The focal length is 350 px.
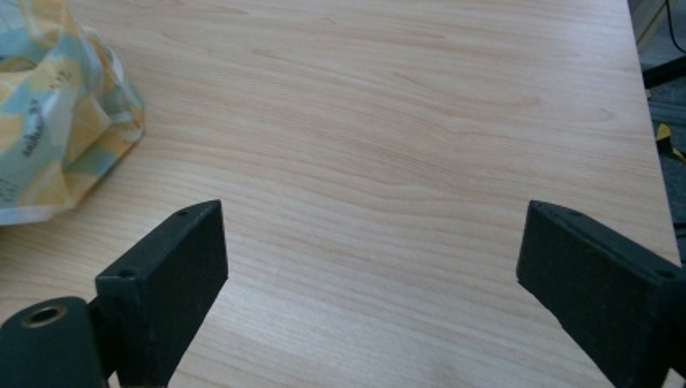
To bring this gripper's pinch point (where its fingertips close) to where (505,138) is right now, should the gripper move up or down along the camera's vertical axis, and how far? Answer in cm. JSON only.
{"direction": "up", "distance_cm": 4.0}

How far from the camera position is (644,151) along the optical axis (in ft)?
0.647

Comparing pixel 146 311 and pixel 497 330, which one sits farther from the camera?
pixel 497 330

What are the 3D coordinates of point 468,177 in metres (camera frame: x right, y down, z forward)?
(0.069, -0.009, 0.194)

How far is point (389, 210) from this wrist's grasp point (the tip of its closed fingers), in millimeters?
73

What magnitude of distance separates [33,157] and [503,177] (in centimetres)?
23.9

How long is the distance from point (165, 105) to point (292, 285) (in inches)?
6.55

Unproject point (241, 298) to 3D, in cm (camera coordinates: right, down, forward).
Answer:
(-4.6, 4.8, 16.0)

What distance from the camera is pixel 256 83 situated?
0.254 metres

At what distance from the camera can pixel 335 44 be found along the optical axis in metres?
0.279

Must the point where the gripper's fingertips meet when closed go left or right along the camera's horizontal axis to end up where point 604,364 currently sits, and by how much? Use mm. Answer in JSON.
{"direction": "right", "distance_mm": 44}

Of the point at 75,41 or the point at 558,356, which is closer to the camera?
the point at 558,356

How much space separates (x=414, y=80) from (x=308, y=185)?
0.375 feet

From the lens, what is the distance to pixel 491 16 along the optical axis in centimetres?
29.0

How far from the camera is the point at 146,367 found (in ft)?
0.210

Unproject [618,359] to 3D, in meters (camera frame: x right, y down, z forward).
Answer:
(0.053, 0.032, 0.067)

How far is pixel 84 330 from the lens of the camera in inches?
2.12

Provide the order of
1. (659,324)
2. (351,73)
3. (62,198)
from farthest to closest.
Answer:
1. (351,73)
2. (62,198)
3. (659,324)

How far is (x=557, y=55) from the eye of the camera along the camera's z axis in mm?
254

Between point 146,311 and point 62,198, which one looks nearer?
point 146,311

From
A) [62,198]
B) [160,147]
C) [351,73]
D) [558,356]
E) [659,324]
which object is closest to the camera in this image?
[659,324]

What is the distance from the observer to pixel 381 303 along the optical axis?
155 mm

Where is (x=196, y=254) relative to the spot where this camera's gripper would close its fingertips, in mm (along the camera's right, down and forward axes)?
(-43, 8, -30)

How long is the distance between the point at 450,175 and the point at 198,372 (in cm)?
15.4

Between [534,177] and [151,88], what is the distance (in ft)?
0.868

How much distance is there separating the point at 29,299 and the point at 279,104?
0.558 feet

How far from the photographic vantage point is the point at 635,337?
64mm
